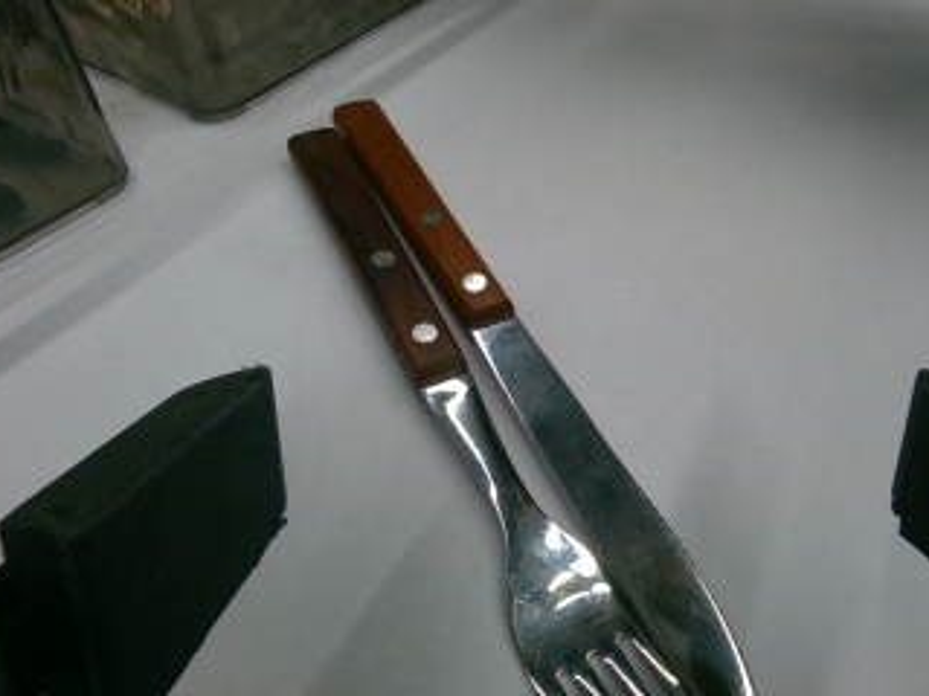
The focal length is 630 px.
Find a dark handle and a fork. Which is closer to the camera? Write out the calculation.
Dark handle: pixel (416, 332), depth ≈ 14.6 cm
Fork: pixel (587, 656), depth ≈ 11.3 cm
Depths: 11.3 < 14.6
Closer: fork
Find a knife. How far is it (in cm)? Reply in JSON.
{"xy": [645, 558], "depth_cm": 12.2}
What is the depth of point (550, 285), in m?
0.173
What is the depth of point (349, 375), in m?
0.148
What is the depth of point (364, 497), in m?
0.129
